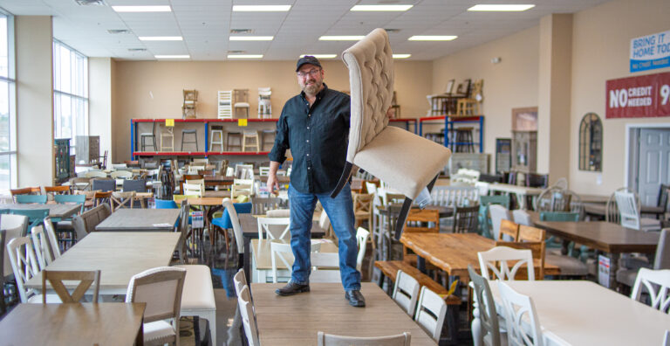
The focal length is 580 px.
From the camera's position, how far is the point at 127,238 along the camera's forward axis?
506 centimetres

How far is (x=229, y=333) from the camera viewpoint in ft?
16.9

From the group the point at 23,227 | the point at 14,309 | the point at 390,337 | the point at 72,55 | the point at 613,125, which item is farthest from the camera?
the point at 72,55

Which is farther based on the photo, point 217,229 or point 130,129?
point 130,129

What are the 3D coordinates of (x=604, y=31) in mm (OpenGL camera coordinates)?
(4750, 2487, -10273)

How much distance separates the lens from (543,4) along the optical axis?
10445 mm

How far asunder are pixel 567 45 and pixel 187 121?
39.0 feet

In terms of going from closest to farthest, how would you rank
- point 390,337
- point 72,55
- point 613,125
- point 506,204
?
point 390,337 → point 506,204 → point 613,125 → point 72,55

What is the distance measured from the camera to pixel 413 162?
2105 millimetres

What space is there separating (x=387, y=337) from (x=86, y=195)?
7877 millimetres

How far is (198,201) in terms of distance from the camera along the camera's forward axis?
8602 mm

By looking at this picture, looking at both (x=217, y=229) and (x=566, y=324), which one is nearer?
(x=566, y=324)

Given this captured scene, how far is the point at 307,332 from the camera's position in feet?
9.33

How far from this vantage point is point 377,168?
2123mm

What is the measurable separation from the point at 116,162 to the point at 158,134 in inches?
62.0

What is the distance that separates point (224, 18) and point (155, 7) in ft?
4.90

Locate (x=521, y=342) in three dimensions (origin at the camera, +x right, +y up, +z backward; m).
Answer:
(1.02, -0.93, -3.20)

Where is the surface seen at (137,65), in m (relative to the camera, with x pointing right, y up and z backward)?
(-6.36, 3.47, -18.73)

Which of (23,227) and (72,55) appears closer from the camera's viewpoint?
(23,227)

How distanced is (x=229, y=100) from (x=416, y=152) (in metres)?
17.1

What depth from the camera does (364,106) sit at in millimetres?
2057

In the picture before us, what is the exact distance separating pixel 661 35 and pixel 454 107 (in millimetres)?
7060

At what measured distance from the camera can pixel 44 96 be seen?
1131 centimetres
